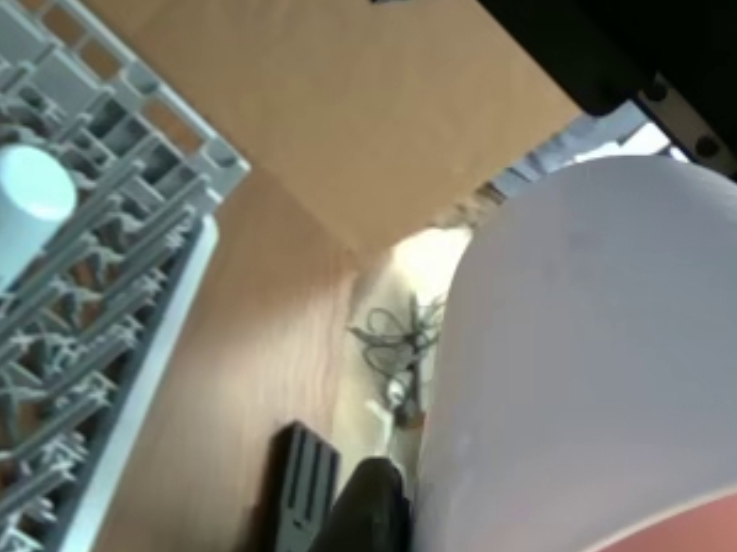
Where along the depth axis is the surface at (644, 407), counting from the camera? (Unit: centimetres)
about 6.2 cm
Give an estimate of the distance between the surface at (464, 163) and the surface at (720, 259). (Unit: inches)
about 35.8 in
